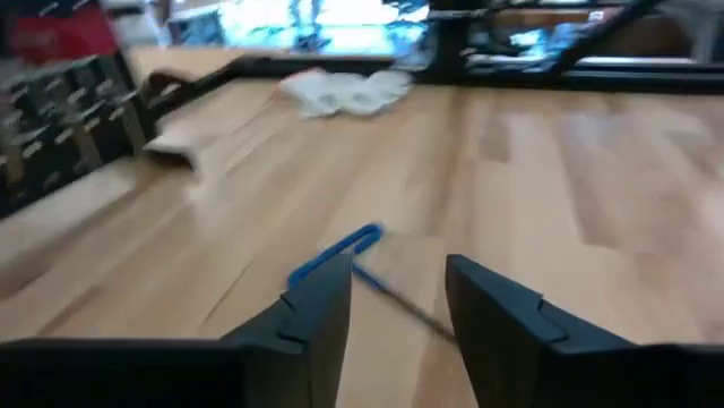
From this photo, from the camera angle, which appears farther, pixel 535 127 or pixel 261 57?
pixel 261 57

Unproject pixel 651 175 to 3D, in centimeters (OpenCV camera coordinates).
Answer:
(24.6, -2.8, 31.2)

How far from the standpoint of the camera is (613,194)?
0.294m

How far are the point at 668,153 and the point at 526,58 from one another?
25.9 cm

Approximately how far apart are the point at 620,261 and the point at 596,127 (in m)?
0.224

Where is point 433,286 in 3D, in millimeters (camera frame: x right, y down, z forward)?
(42, 48, 225)

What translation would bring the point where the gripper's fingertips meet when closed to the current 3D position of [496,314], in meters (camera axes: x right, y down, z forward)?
(0.016, 0.002, -0.037)

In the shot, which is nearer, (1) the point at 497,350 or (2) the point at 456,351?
(1) the point at 497,350

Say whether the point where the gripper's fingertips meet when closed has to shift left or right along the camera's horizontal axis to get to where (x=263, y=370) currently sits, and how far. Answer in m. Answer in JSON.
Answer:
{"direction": "left", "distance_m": 0.021}

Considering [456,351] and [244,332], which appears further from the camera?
[456,351]

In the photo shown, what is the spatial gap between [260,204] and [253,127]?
17.5 centimetres

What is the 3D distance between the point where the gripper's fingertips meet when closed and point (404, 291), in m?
0.118

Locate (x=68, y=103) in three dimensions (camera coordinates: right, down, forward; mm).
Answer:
(-236, -82, 287)

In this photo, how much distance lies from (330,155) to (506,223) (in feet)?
0.612

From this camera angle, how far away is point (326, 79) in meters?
0.533

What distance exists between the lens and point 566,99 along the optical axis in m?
0.470

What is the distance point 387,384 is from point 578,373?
14.1 centimetres

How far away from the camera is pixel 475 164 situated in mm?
344

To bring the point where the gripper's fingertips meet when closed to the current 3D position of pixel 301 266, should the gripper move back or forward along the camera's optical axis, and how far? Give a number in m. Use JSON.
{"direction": "forward", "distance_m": 0.132}

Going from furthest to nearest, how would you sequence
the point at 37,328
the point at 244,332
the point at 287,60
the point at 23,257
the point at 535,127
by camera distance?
the point at 287,60 > the point at 535,127 > the point at 23,257 > the point at 37,328 > the point at 244,332

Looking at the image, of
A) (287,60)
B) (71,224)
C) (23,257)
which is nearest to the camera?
(23,257)

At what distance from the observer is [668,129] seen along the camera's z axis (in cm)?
38.2

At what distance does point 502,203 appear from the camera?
0.292 m

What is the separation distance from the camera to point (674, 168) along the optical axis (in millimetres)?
321

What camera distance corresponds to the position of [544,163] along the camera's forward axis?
33.9 cm

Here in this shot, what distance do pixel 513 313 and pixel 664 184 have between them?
0.322 m

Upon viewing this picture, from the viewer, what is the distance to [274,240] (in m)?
0.268
